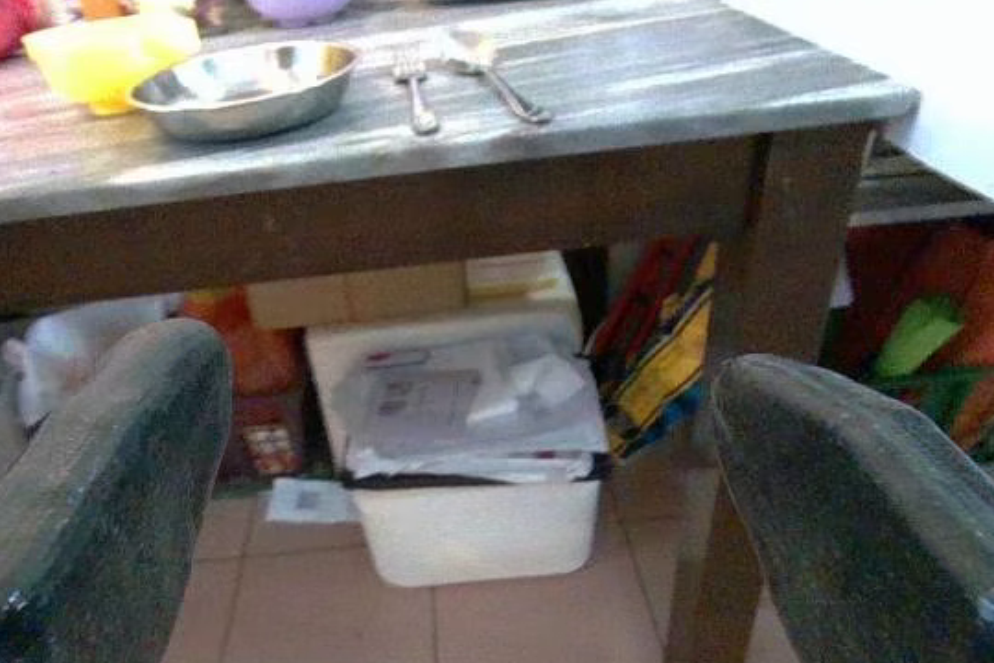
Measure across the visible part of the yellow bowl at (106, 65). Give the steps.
Real size ≈ 11.3 cm
Edge pixels: (45, 76), (197, 51)
Size in pixels = √((197 - 45)² + (76 - 51)²) = 154 px
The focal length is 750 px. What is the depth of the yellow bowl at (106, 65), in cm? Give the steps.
Depth = focal length × real size / size in pixels = 750 × 11.3 / 154 = 55.0 cm
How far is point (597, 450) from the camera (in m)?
0.867
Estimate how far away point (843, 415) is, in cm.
7.7
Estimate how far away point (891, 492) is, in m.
0.066
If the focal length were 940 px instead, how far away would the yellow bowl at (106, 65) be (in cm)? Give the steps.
Depth = focal length × real size / size in pixels = 940 × 11.3 / 154 = 69.0 cm
